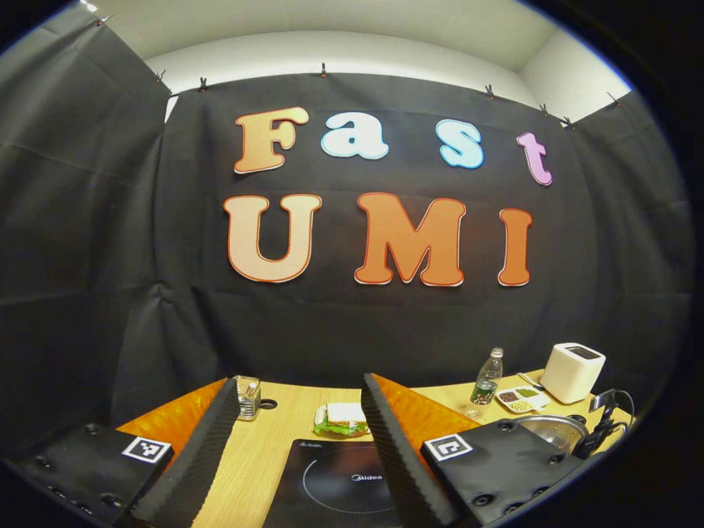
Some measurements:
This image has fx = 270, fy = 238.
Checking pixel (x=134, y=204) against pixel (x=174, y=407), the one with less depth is pixel (x=174, y=407).
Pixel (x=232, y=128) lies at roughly 80.5 centimeters from the camera.
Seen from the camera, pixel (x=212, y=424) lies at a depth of 8.1 centimeters.
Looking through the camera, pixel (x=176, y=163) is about 74.1 centimeters away.
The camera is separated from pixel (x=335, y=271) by 79.6 centimeters.
